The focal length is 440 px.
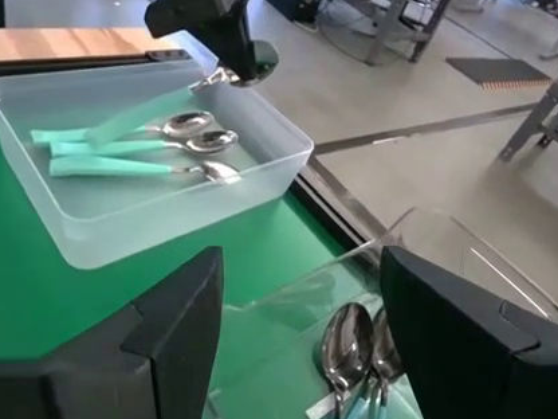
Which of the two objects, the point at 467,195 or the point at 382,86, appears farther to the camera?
the point at 382,86

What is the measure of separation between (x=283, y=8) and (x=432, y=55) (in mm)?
1332

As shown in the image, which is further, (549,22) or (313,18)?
(549,22)

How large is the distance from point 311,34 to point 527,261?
6.979ft

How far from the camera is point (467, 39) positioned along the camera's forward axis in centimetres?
426.7

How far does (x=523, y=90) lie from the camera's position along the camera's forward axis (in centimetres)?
369.1

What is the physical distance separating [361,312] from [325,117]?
210.3 cm

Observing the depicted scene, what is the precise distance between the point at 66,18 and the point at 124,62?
7.021 ft

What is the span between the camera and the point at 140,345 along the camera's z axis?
6.1 centimetres

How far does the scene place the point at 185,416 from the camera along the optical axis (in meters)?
0.07

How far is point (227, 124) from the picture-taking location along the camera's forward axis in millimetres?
527

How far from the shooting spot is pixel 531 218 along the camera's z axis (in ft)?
7.49

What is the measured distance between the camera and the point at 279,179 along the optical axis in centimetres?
43.8

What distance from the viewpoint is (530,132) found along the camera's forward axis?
2.60 metres

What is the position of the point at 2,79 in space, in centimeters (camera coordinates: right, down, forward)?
(-24.2, -11.3, 37.2)

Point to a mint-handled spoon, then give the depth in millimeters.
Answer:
(146, 106), 469 millimeters

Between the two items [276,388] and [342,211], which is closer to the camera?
[276,388]

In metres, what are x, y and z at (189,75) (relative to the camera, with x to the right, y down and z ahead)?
(-0.107, -0.161, 0.518)
